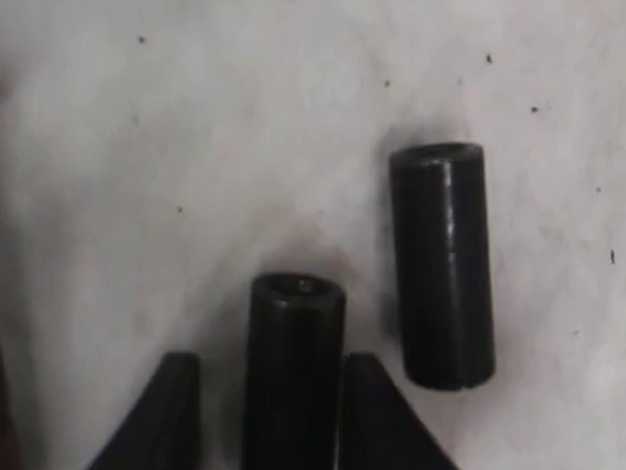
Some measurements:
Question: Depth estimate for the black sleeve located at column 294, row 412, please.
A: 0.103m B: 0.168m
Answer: A

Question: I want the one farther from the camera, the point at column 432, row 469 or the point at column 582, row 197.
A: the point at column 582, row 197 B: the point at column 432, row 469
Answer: A

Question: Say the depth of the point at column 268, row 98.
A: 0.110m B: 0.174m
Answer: A

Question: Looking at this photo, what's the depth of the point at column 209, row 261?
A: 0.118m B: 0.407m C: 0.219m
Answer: A

